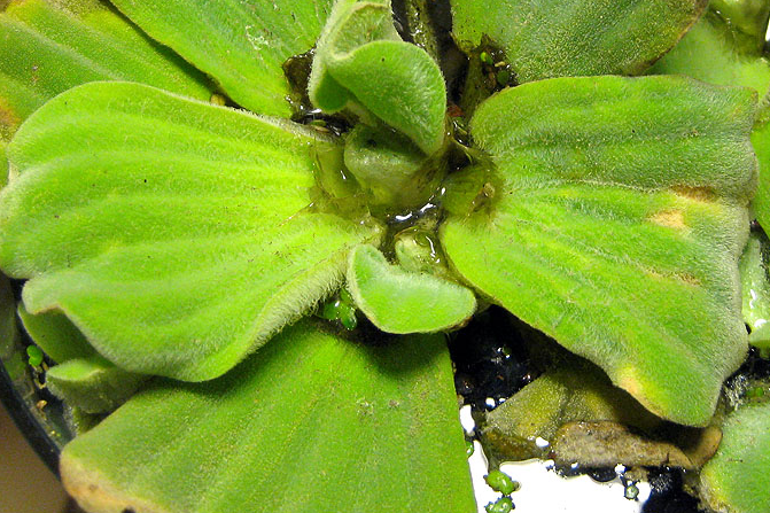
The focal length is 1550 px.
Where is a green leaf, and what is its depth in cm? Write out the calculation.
Pixel: (309, 472)
Endpoints: (75, 440), (473, 507)
Span in pixels = √((473 - 75)² + (507 - 440)²) = 404 px
Actual span ≈ 4.0 cm
Depth = focal length × actual span / span in pixels = 1550 × 4.0 / 404 = 15.3 cm
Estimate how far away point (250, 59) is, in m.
0.172
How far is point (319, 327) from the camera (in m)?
0.162
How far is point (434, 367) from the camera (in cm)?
16.1
